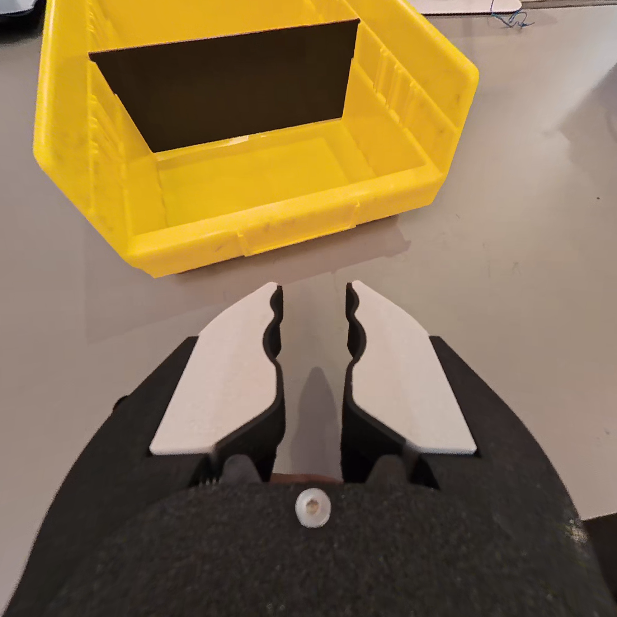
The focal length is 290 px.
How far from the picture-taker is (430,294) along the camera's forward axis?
207mm

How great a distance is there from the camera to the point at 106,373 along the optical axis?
0.608ft

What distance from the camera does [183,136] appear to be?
0.850 ft

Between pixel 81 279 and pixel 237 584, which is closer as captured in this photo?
pixel 237 584

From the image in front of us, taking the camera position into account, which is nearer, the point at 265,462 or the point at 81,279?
the point at 265,462

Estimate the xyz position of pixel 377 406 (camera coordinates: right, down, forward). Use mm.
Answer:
(17, 24, 70)

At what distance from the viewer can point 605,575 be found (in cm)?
17.8

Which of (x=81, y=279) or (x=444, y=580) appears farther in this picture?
(x=81, y=279)

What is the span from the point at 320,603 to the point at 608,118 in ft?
1.567

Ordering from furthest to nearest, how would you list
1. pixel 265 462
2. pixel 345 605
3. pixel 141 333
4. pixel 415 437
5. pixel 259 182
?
pixel 259 182 > pixel 141 333 > pixel 265 462 > pixel 415 437 > pixel 345 605

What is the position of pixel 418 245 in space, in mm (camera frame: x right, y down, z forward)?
(88, -50, 226)

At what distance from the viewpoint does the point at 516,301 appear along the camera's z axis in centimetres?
20.4

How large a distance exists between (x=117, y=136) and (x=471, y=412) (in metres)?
0.257

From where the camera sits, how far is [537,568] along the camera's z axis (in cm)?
4.2

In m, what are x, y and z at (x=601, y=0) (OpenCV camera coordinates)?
(0.450, -0.474, 0.424)

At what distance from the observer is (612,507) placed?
0.490ft

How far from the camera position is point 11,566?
14.5cm

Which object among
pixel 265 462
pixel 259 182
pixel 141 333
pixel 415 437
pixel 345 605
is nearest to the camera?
pixel 345 605

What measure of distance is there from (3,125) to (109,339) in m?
0.277

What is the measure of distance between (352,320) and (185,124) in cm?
25.2

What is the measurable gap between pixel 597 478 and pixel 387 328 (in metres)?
0.171

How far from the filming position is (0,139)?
28.3 centimetres

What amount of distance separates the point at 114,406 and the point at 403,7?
0.305 meters
